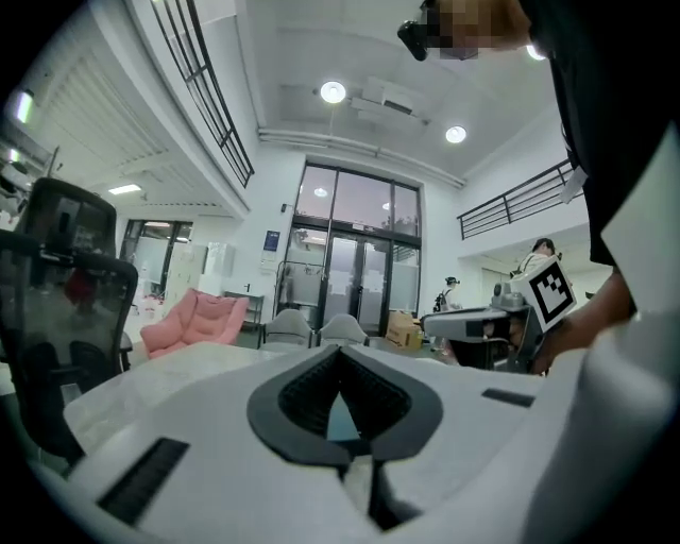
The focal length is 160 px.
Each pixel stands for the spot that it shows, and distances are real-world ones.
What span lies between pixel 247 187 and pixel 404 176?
4.34 meters

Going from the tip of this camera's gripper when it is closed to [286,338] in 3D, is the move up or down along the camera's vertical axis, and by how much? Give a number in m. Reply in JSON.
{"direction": "down", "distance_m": 0.721}

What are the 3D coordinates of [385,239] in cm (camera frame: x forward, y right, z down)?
(418.6, 126.4, -79.6)

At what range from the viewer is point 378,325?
3906mm

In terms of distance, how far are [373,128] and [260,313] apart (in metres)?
5.48

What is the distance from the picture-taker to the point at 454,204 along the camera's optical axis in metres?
4.34

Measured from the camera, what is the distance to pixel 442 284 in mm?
3907

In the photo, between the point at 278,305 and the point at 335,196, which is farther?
the point at 335,196

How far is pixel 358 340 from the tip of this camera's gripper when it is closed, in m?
1.67

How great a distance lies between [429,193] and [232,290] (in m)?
5.85

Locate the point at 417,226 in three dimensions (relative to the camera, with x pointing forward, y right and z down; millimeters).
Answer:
(4429, 2352, -1263)

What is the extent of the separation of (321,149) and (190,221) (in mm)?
3907

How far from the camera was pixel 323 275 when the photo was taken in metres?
3.72

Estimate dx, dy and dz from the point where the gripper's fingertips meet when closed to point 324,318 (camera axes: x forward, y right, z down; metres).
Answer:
(3.556, -0.326, 1.103)

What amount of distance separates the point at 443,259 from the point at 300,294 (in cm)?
391.2

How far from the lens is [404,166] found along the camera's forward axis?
4106 millimetres

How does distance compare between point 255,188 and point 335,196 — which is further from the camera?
point 335,196

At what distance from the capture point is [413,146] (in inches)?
149.70

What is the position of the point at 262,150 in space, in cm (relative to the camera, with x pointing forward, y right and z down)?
(351.4, -202.3, -320.7)

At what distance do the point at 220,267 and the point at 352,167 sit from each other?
13.834ft

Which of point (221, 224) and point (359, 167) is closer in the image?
point (221, 224)

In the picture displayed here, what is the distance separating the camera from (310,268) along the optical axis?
366.7 cm

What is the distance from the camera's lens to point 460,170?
3.95 metres

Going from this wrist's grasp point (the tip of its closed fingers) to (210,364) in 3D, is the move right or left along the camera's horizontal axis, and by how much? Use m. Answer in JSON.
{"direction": "left", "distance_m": 0.431}

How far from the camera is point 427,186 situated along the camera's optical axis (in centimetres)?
424.8
